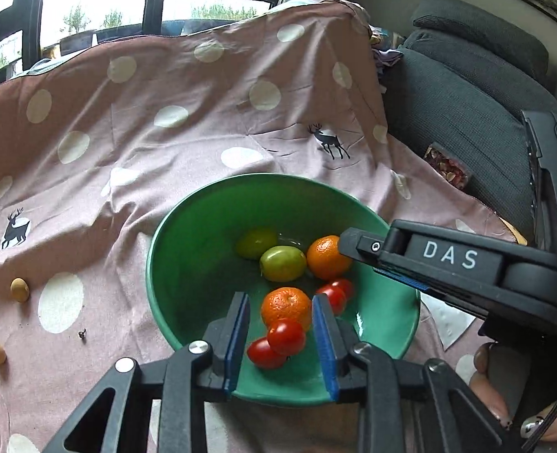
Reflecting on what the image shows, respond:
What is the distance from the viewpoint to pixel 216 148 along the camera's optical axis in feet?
1.31

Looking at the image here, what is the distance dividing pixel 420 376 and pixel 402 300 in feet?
0.40

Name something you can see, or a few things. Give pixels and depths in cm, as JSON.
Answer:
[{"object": "green bowl", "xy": [165, 264], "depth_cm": 17.0}, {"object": "spotted cloth", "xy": [139, 142], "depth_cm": 35.6}]

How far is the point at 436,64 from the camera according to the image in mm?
552

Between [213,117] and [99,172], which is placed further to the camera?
[213,117]

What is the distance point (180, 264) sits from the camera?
0.652 ft

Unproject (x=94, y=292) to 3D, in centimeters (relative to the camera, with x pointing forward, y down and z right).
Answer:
(19.4, 6.3, -18.3)

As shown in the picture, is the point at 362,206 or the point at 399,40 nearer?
the point at 362,206

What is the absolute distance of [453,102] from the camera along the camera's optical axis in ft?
1.63

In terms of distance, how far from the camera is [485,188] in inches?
17.24

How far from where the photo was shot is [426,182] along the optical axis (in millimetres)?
500

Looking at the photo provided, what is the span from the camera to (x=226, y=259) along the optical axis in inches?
9.61

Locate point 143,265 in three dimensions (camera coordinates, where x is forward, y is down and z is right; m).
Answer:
(0.194, 0.033, -0.118)

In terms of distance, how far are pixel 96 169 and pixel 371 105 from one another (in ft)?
1.97

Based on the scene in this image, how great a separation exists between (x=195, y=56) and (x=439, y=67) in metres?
0.70

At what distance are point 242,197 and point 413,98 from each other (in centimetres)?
60.4

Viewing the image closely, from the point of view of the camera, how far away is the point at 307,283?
0.24 m

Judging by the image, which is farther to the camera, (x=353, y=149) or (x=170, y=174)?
(x=353, y=149)
